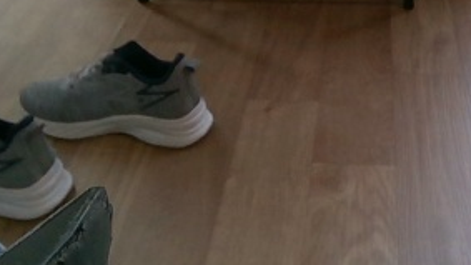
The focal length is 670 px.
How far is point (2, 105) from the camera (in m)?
0.94
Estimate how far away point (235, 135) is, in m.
0.89
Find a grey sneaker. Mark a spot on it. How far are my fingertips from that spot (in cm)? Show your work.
Where the fingertips would meet: at (385, 211), depth ≈ 10.0 cm
Grey sneaker: at (138, 95), depth ≈ 84.8 cm
Forward = object depth - fingertip depth = 84.8 - 10.0 = 74.8 cm
Right of the fingertips ≈ -25.7 cm
Down from the fingertips ≈ 2.0 cm
Straight-line distance = √(forward² + right² + down²) = √(74.8² + (-25.7)² + 2.0²) = 79.1 cm
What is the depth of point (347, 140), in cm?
88.0
